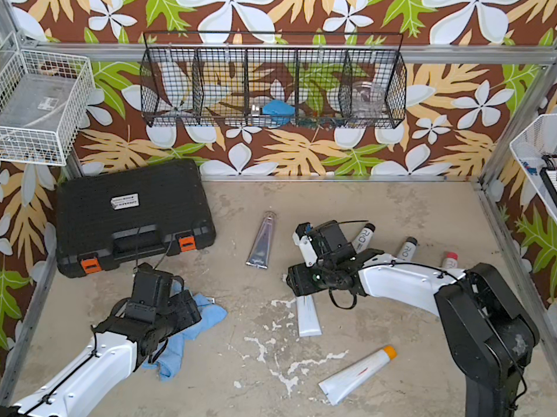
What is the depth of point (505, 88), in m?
1.045
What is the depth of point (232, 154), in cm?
121.8
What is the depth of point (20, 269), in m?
0.994
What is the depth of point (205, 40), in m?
0.946
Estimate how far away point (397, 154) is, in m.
1.211
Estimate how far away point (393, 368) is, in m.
0.887
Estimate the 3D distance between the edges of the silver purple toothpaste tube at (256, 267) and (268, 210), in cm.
15.8
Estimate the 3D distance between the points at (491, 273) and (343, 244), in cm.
28.3
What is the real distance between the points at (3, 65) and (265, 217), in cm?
66.8
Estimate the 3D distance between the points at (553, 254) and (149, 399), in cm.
95.1
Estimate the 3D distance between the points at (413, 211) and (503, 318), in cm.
64.6
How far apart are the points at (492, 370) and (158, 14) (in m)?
0.882
